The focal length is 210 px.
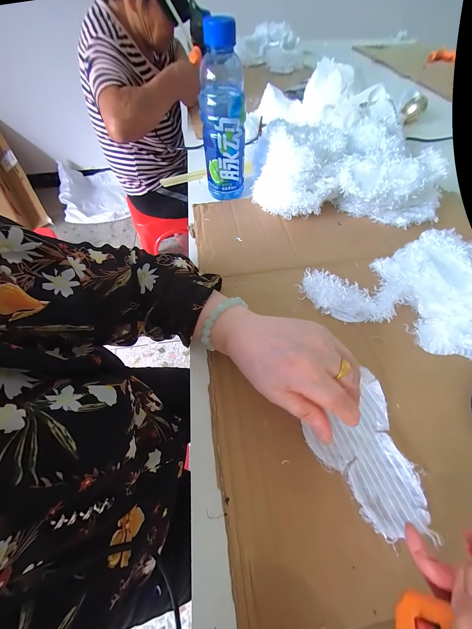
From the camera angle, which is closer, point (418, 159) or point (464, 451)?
point (464, 451)

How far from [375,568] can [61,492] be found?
0.844 feet

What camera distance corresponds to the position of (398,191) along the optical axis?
331mm

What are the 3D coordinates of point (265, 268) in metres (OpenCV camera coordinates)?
(0.046, -0.073, 0.329)

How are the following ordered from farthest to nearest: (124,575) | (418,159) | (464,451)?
(418,159) → (464,451) → (124,575)

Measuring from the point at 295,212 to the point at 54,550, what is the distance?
1.514 ft

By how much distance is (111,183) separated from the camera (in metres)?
1.95

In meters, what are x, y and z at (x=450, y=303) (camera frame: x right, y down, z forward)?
(0.256, -0.014, 0.247)

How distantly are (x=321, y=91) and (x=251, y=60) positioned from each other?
0.73 metres

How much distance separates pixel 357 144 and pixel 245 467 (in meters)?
0.59

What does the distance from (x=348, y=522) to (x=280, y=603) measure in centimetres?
8.0

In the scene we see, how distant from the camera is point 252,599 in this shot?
0.537ft

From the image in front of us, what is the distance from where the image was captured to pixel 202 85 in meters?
0.31

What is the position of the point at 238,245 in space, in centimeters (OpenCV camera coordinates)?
(0.5, -11.9, 35.6)

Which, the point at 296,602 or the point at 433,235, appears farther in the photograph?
the point at 433,235

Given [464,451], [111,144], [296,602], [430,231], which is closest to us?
[296,602]

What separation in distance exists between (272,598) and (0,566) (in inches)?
7.39

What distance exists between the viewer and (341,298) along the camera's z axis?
0.27 metres

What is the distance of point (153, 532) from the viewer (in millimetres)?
249

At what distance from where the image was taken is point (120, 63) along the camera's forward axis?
55.3 centimetres

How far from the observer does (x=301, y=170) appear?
1.080ft

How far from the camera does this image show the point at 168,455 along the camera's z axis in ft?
0.92

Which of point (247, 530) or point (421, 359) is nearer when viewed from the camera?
point (247, 530)
